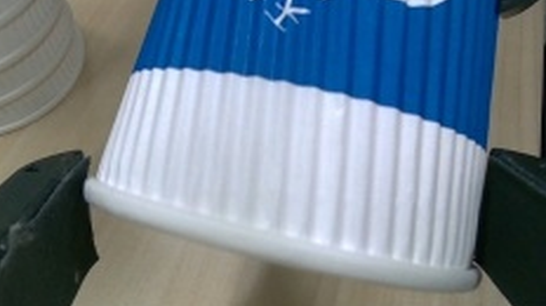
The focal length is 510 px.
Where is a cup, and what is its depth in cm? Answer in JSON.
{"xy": [295, 151], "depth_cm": 7.3}
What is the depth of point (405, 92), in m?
0.075
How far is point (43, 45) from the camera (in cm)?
19.4
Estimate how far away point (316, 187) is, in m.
0.072
